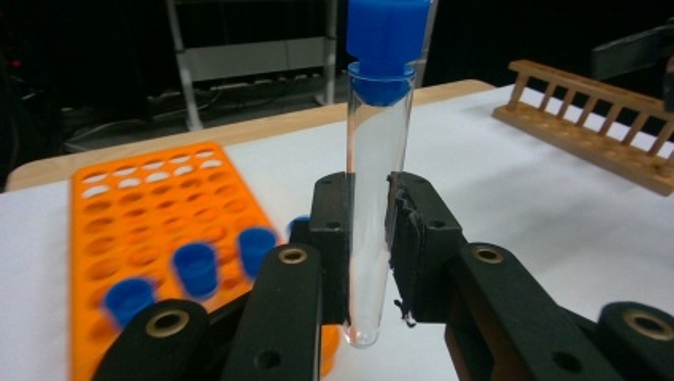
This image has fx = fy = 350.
Between the spot at pixel (19, 126) and the orange perforated plastic rack at (150, 215), the more distant from the lens is the spot at pixel (19, 126).
Seen from the camera, the spot at pixel (102, 135) lies at a depth of 165.7 cm.
Between the spot at pixel (259, 46) and the spot at pixel (525, 76), the one lying at greater depth is the spot at pixel (259, 46).
